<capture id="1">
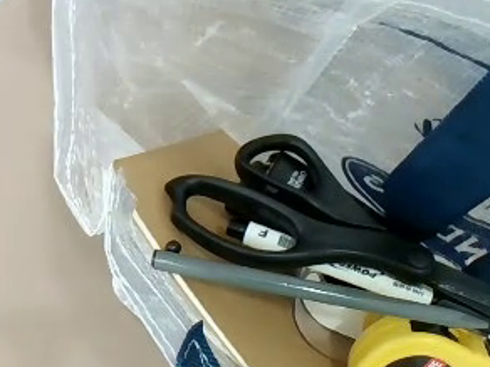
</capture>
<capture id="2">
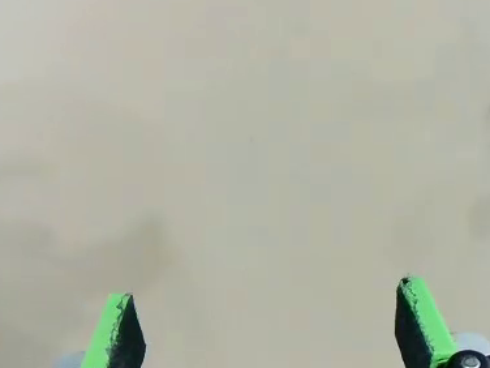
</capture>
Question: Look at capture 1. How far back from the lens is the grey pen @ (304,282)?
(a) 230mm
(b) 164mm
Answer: (a) 230mm

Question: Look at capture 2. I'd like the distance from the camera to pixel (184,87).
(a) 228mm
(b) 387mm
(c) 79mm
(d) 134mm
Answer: (b) 387mm

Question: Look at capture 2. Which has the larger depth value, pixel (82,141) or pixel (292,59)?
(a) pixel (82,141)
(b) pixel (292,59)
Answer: (b) pixel (292,59)

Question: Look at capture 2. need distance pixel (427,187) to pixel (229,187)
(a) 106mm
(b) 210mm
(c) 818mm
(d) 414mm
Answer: (b) 210mm

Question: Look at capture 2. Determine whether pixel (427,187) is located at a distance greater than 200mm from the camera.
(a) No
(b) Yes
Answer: (b) Yes

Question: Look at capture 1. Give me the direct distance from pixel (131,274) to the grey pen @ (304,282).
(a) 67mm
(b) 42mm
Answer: (a) 67mm

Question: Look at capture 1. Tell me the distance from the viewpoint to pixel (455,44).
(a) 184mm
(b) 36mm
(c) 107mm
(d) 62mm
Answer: (a) 184mm

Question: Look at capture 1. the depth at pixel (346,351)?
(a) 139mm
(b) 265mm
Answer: (b) 265mm

